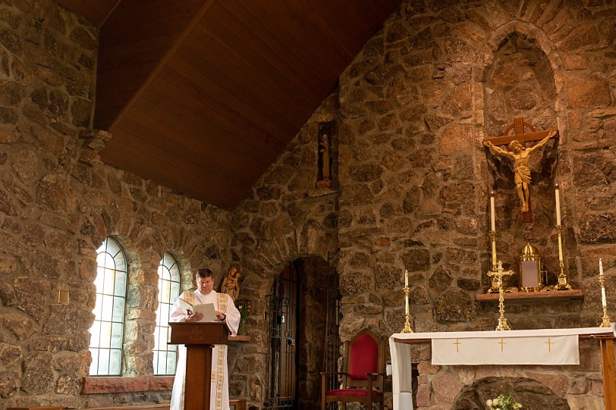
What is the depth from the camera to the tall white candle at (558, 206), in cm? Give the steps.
Edge pixels: (556, 184), (559, 227)
Real span across the view ≈ 41.8 cm
Apparent span = √((559 - 556)² + (227 - 184)²) = 43 px
Focal length ≈ 650 px
Depth = focal length × real span / apparent span = 650 × 41.8 / 43 = 631.9 cm
